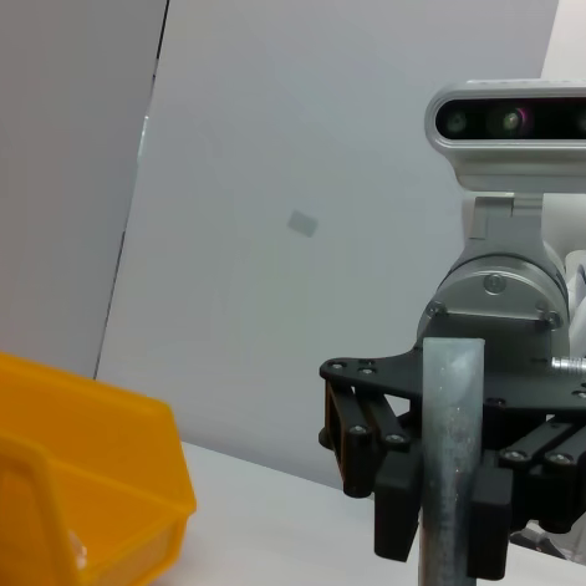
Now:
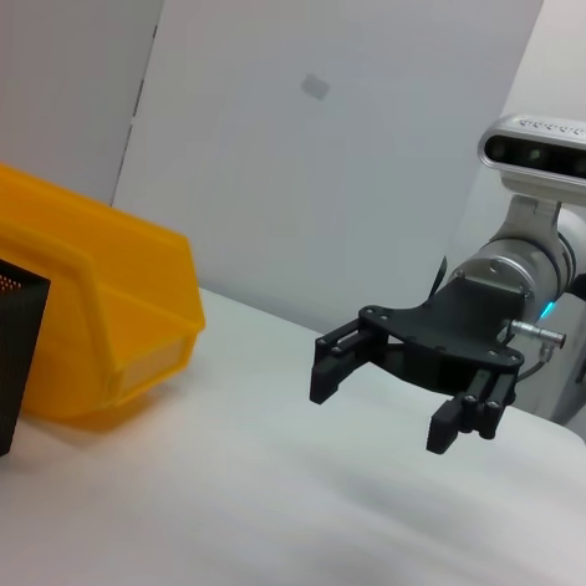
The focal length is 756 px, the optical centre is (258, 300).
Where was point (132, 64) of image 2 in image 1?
[111, 219]
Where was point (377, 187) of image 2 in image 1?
[380, 321]
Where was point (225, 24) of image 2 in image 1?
[205, 171]
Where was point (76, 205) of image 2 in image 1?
[43, 379]
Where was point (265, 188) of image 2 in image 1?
[261, 332]
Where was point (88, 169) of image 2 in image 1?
[70, 331]
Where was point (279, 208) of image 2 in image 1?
[277, 352]
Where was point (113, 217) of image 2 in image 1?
[85, 388]
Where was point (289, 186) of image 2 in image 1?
[285, 327]
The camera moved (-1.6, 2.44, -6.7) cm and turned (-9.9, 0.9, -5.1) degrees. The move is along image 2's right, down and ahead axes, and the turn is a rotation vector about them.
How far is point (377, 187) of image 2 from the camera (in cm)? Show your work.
In image 1: (380, 321)
Lens distortion: small
Corrected for the turn = (380, 321) rotated by (9.9, -0.9, 5.1) degrees = (372, 200)
Shift in y = 200 - 187 = 13 px
Pixels from centre = 200 - 300 = -100 px
Depth = (focal length * move down - pixels from centre * move ahead) / shift = (756 * 2.44 - (-100) * (-6.7)) / 13 = (1844.64 - 670) / 13 = 1174.64 / 13 = 90.4 cm
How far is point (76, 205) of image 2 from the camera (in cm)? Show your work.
In image 1: (43, 379)
Lens distortion: small
Corrected for the turn = (43, 379) rotated by (9.9, -0.9, 5.1) degrees = (30, 228)
Shift in x = 30 - 76 = -46 px
Pixels from centre = 30 - 258 = -228 px
Depth = (focal length * move right - pixels from centre * move ahead) / shift = (756 * (-1.6) - (-228) * (-6.7)) / (-46) = (-1209.6 - 1527.6) / (-46) = -2737.2 / (-46) = 59.5 cm
